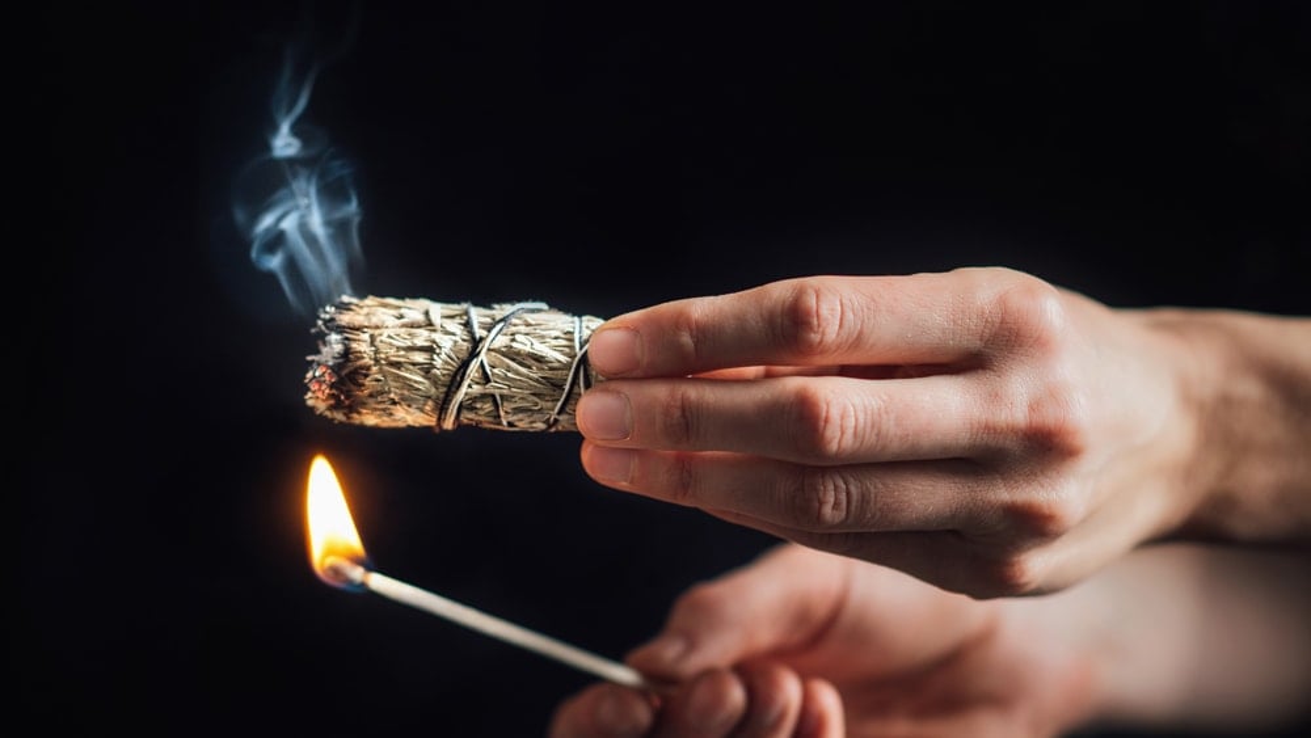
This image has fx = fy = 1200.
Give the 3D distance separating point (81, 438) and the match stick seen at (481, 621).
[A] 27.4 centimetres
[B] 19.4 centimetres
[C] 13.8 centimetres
C
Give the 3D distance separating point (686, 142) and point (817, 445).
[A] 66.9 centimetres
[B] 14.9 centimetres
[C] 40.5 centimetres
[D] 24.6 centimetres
B
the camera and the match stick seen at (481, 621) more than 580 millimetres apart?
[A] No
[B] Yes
A
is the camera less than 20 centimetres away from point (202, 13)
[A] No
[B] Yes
A
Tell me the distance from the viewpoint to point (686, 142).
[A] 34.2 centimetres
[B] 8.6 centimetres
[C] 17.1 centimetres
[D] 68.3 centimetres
A
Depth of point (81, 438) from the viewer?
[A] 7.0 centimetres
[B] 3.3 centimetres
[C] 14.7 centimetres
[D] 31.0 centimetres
D
